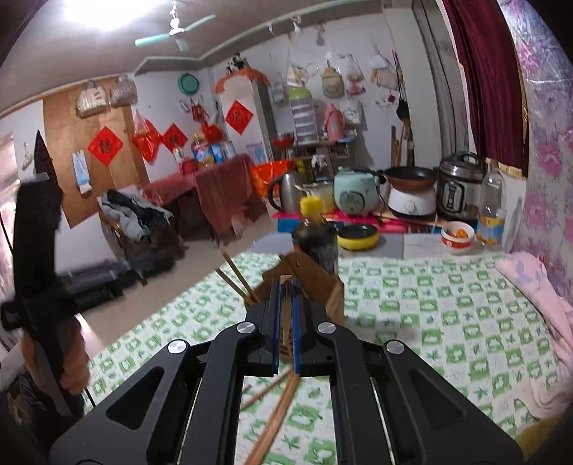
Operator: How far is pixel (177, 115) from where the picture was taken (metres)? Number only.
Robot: 2.38
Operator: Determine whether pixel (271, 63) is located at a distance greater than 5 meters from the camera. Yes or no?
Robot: no
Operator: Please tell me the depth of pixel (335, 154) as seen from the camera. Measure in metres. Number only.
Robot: 2.14
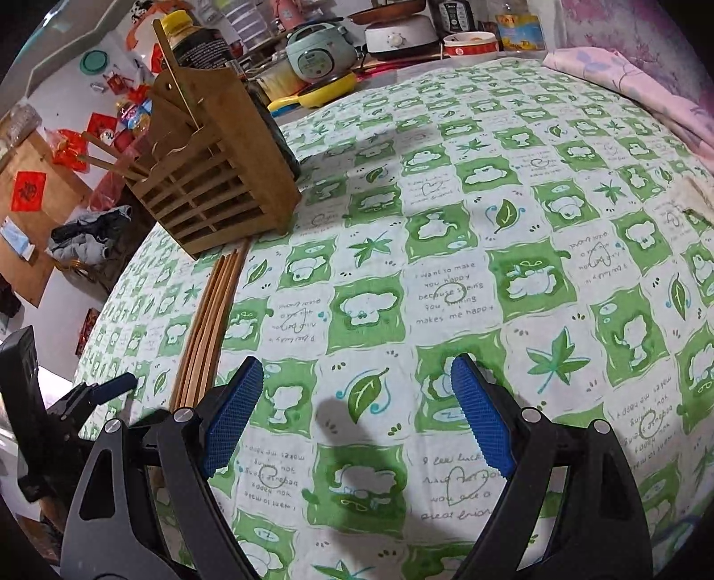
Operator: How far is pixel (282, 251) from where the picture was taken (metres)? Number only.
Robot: 0.22
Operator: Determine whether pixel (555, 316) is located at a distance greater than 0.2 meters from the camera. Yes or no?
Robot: no
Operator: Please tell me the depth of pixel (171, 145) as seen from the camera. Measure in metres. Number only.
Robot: 0.18
